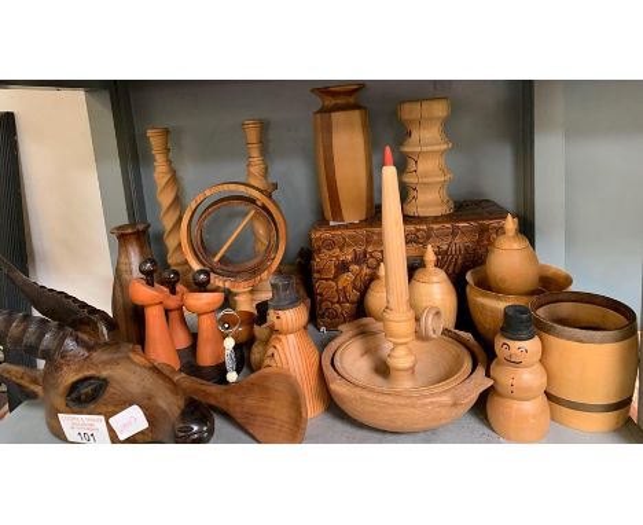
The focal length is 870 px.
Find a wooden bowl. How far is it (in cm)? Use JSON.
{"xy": [407, 401], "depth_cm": 98.6}
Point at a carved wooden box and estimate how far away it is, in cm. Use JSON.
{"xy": [364, 254], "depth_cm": 124.3}
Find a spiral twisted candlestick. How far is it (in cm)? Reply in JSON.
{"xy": [168, 201], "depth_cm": 137.8}
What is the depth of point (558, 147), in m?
1.340
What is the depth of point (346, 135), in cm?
124.5
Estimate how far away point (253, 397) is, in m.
1.046
